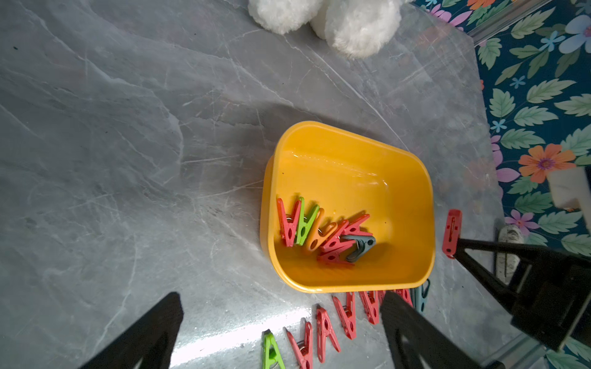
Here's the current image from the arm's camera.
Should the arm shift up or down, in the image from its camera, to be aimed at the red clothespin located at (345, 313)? Down.
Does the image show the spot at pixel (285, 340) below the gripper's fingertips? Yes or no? Yes.
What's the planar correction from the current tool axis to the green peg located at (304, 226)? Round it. 1 inch to the right and 3 inches down.
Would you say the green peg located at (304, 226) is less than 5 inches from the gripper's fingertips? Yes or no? No.
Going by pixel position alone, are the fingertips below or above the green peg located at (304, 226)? In the 2D image, the fingertips are below the green peg located at (304, 226).
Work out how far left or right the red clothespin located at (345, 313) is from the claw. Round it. 3 inches to the right.
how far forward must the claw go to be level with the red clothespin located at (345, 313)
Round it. 4 inches.
